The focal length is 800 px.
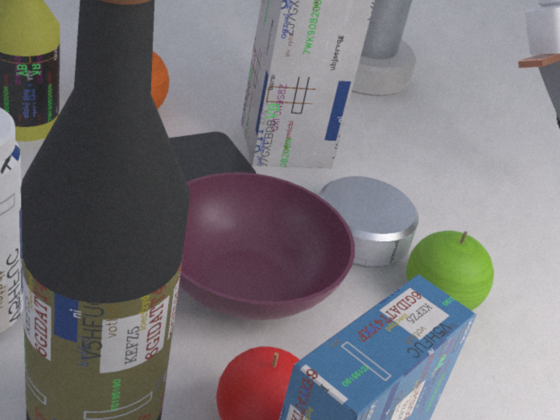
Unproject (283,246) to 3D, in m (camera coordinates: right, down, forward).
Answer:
(0.003, 0.029, 0.639)

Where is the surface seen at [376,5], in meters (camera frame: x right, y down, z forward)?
(0.102, -0.215, 0.840)

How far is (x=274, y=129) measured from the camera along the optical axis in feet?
2.343

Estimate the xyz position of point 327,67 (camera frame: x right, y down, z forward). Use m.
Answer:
(0.041, -0.121, 0.685)

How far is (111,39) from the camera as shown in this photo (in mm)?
309

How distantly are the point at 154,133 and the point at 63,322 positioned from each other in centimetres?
10.0

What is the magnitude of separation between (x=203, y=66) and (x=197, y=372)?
0.428 meters

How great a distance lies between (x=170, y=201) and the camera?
1.167 feet

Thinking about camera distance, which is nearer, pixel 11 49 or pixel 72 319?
pixel 72 319

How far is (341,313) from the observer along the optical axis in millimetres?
603

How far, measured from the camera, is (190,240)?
0.618m

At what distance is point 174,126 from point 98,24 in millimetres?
460

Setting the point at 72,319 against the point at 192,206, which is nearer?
the point at 72,319

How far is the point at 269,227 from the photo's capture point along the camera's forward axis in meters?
0.646

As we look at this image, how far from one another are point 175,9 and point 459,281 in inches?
21.74

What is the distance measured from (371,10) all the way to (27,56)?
0.284 m

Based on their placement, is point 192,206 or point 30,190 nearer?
point 30,190

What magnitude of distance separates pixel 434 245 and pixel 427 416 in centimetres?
20.2

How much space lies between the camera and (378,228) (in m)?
0.635

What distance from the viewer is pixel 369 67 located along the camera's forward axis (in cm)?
86.1

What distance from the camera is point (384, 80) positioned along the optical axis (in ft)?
2.852
